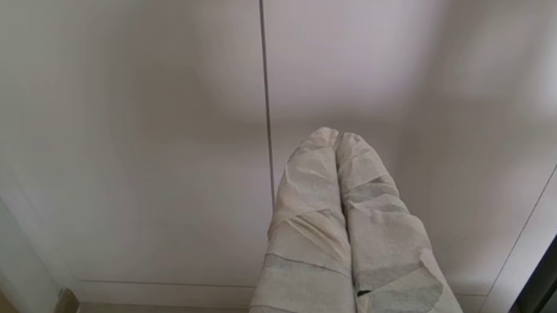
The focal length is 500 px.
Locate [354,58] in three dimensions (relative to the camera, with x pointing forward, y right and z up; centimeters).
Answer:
(69.1, 10.2, 13.3)

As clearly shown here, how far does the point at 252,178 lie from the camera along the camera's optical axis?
0.88 m

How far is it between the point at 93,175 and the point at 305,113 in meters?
0.39

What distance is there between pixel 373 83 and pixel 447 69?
4.01 inches

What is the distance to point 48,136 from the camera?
815mm

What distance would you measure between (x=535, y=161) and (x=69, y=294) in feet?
3.35

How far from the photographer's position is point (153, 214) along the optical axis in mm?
956

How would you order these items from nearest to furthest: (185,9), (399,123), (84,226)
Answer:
(185,9) < (399,123) < (84,226)

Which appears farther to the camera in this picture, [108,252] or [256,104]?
[108,252]

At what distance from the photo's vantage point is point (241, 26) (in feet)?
2.19

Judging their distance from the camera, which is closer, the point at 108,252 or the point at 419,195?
the point at 419,195

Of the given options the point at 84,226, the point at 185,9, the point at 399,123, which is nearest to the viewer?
the point at 185,9

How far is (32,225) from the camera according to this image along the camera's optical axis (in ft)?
3.24

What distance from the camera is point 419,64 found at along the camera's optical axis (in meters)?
0.69

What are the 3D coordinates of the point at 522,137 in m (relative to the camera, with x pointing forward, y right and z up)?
(0.775, 0.374, 0.029)

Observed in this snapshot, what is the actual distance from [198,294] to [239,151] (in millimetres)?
494

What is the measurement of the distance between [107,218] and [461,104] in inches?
26.19

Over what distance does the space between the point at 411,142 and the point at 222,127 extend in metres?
0.30

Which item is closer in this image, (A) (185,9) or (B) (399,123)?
(A) (185,9)

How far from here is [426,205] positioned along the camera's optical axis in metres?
0.90

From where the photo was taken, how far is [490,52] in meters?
0.67

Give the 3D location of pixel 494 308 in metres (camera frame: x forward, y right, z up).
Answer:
(1.145, 0.494, -0.350)

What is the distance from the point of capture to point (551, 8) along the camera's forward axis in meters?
0.62
